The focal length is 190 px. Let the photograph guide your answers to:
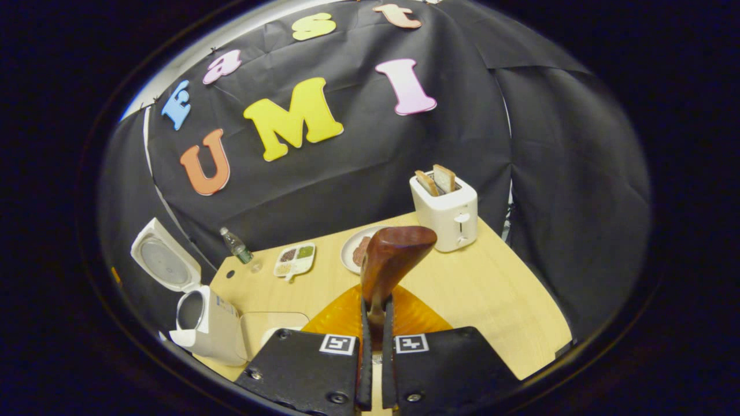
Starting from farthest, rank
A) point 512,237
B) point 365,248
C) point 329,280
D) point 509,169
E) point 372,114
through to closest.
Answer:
point 512,237 > point 509,169 > point 372,114 > point 365,248 > point 329,280

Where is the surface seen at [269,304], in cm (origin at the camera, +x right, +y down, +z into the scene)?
(-30.6, 30.9, 43.2)

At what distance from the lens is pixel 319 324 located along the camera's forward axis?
8.3 centimetres

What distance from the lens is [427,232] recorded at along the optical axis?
0.280ft

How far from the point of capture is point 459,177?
749 mm

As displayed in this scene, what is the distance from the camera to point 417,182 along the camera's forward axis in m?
0.517

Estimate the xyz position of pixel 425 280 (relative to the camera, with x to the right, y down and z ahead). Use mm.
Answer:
(124, 177, 393)

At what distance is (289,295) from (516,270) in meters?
0.597

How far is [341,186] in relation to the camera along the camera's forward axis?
736 mm

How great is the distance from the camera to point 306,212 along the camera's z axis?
0.770 meters

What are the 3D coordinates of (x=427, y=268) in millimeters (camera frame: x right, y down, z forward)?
(136, 154, 423)

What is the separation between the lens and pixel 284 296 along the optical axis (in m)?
0.455

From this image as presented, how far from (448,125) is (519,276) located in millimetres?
660

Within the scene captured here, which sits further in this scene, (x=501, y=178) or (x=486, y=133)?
(x=501, y=178)

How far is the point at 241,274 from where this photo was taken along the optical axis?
592mm

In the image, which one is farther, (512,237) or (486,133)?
(512,237)

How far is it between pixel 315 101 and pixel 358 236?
59.4cm

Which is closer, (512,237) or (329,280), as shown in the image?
(329,280)

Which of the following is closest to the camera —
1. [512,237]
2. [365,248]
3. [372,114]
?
[365,248]

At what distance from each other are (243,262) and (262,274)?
3.47 inches

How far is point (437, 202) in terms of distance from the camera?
15.48 inches

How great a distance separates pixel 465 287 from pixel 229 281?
2.774 ft

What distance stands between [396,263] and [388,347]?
1.85 inches
